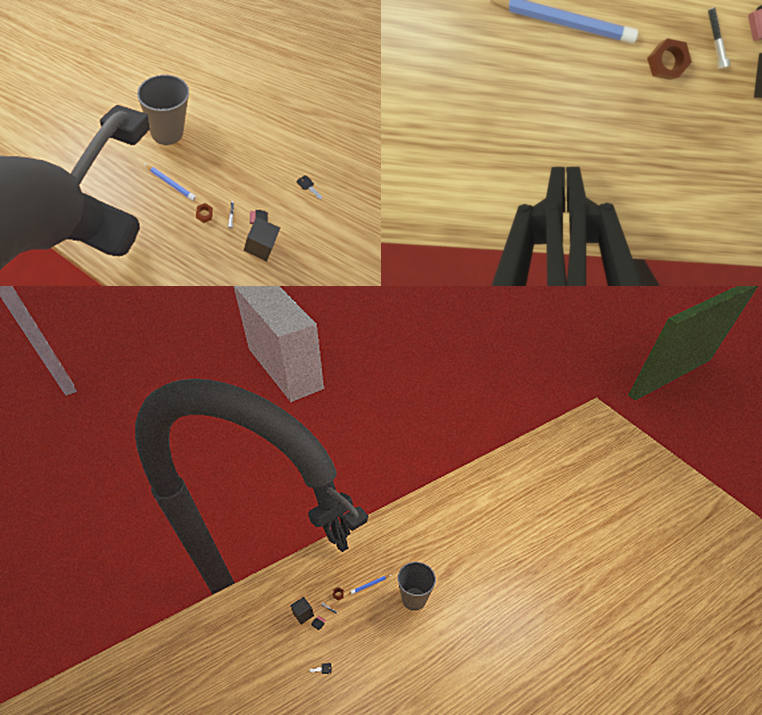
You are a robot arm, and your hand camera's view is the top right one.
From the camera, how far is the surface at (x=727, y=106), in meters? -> 0.202 m
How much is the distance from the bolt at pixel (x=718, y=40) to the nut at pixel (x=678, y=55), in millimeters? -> 33 mm
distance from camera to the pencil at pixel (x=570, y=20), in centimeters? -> 17.5 cm
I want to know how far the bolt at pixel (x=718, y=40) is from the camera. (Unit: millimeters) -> 187 mm
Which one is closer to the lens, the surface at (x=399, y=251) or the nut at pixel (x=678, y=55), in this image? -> the nut at pixel (x=678, y=55)
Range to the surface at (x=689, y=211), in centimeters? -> 21.3 cm
